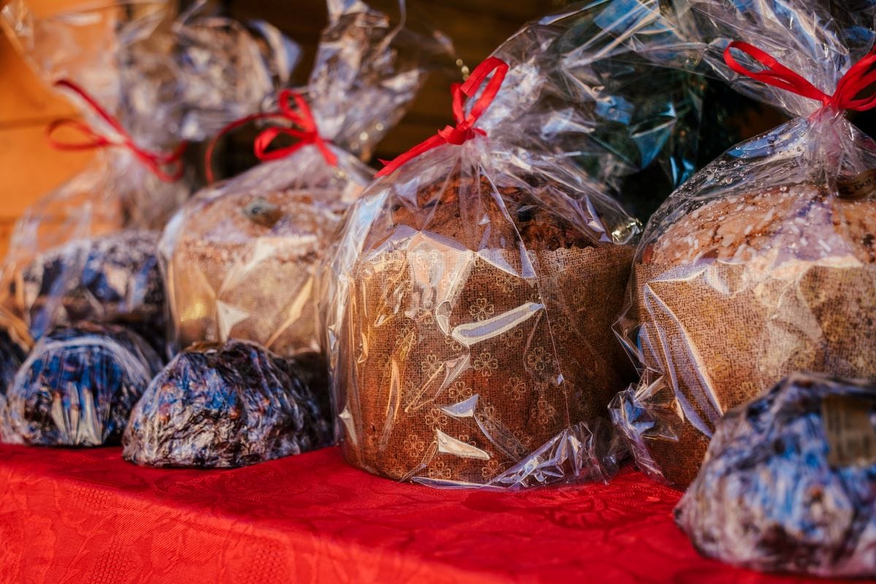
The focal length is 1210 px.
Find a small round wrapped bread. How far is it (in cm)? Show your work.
Location: (474, 331)
Edge pixels: (377, 473), (558, 213)
Size in pixels = sqrt((558 - 377)^2 + (473 - 213)^2) = 317 px
Real size ≈ 17.3 cm
Distance = focal length * real size / size in pixels = 1210 * 17.3 / 317 = 66.0 cm
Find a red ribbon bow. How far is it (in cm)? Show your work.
Location: (106, 141)
Edge pixels: (54, 121), (182, 170)
Size in pixels = sqrt((182 - 54)^2 + (170 - 121)^2) = 137 px
Real size ≈ 11.9 cm
Distance = focal length * real size / size in pixels = 1210 * 11.9 / 137 = 105.1 cm
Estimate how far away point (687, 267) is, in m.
0.618
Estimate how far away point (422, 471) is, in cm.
66.3
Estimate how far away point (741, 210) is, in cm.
61.5
